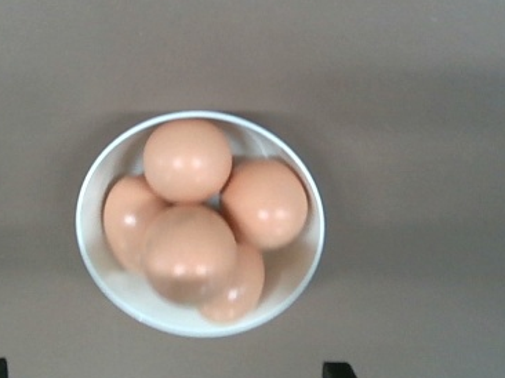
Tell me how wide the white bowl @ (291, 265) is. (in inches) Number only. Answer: 4.7
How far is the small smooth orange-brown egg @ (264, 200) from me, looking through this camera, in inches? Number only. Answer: 9.7
